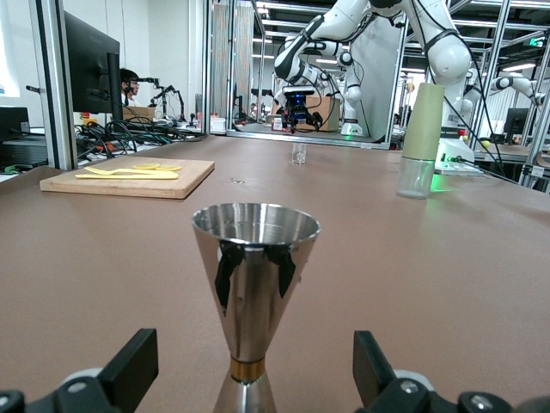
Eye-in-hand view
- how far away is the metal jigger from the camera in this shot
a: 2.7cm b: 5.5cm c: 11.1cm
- c
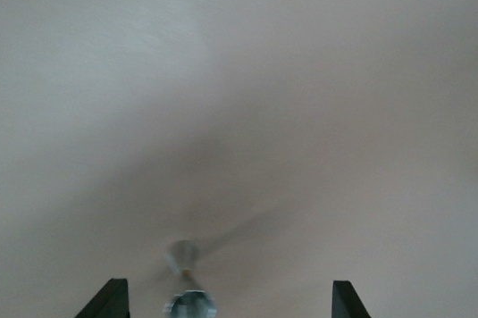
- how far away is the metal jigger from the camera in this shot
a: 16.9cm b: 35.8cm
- b
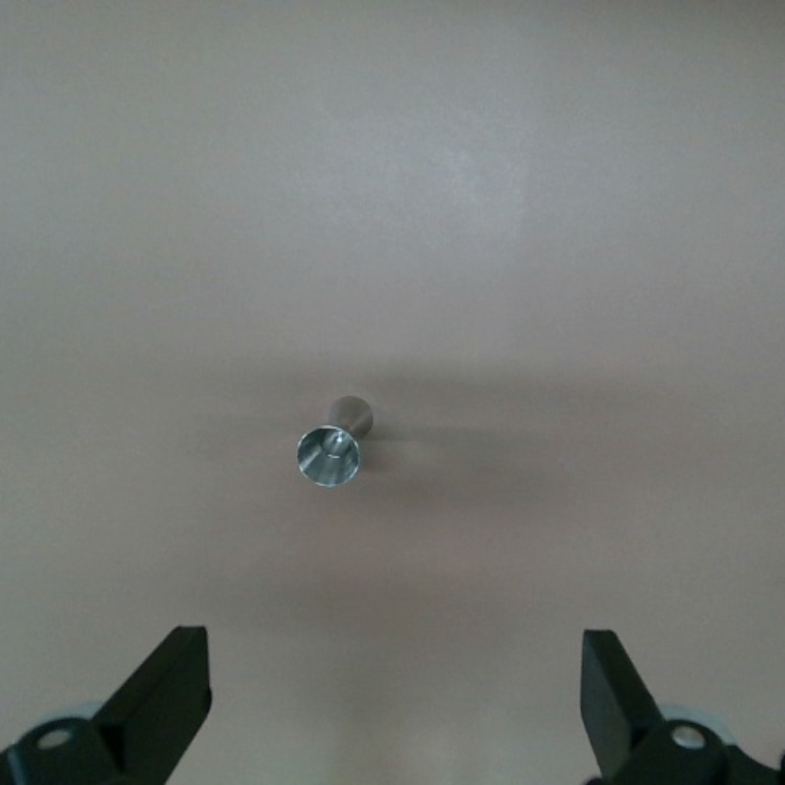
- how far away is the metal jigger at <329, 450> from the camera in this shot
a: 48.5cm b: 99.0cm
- a
